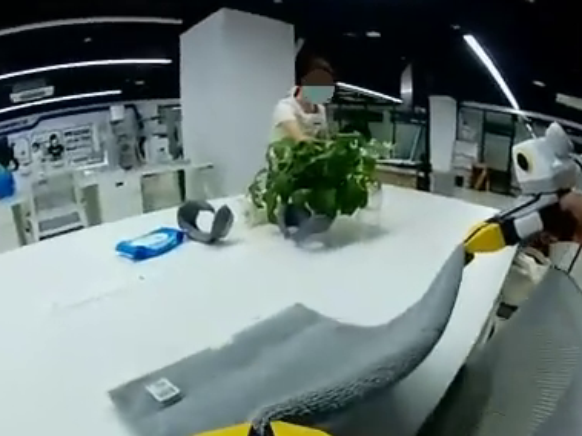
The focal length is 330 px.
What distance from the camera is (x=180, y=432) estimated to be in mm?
268

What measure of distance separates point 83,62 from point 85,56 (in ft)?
0.393

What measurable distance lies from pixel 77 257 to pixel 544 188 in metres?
1.016

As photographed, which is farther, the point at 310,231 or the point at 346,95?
the point at 346,95

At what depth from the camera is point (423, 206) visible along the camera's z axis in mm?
1435

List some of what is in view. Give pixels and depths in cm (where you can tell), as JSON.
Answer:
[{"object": "pillar", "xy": [231, 94], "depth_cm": 344.2}, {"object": "dark grey roll", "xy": [205, 221]}, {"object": "towel", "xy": [300, 355], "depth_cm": 39.9}, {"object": "small white tag", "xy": [162, 392], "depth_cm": 32.2}, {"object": "blue packet", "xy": [148, 243], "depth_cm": 78.8}, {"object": "plant", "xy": [317, 175], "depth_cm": 88.7}]

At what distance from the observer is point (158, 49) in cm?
447.0

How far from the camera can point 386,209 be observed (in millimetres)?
1322

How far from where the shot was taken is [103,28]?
331.2 centimetres

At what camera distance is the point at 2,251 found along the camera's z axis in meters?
1.869

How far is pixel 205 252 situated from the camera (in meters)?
0.797

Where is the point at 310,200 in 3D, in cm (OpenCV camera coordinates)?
(5.4, -4.9, 89.3)

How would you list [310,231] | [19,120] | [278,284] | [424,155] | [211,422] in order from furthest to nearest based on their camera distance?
[19,120] > [424,155] > [310,231] > [278,284] > [211,422]

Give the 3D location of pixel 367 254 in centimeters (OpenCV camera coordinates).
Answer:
(19.5, 8.8, 80.6)

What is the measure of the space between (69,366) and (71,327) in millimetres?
115

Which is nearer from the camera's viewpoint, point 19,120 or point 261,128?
point 261,128

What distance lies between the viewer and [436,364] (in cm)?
39.4

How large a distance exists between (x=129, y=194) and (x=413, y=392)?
2917 mm
